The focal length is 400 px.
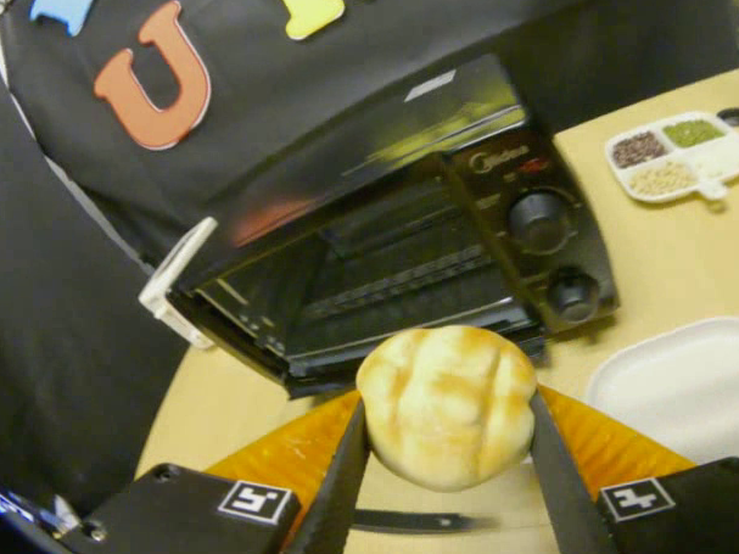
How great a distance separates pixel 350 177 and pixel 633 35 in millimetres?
593

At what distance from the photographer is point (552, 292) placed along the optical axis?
24.1 centimetres

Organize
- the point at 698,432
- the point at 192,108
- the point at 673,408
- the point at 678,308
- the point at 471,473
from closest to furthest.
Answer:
the point at 471,473 < the point at 698,432 < the point at 673,408 < the point at 678,308 < the point at 192,108

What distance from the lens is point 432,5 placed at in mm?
468

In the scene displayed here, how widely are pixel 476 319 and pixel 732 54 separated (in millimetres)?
743

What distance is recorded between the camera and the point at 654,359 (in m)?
0.22

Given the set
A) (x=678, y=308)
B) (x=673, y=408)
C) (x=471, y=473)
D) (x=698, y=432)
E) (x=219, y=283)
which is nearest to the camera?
(x=471, y=473)

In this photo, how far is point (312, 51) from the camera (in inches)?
22.00

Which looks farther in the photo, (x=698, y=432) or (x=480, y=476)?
(x=698, y=432)

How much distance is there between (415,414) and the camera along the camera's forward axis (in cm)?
12.2

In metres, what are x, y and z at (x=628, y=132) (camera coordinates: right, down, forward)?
(0.330, -0.210, 0.386)

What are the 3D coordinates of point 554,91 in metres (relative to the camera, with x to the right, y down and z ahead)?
(0.293, -0.343, 0.514)

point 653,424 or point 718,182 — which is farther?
point 718,182

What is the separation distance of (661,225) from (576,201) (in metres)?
0.20

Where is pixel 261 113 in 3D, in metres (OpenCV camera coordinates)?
(-0.217, -0.335, 0.651)

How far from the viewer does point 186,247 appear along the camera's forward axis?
25.99 inches

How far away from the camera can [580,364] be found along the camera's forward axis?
0.885ft

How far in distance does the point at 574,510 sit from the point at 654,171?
41.4 centimetres

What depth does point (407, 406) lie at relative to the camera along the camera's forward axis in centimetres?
12.6

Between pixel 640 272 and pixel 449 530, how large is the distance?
288mm

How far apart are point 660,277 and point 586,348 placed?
10.1 cm

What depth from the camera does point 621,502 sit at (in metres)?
0.06

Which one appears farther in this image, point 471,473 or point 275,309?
point 275,309
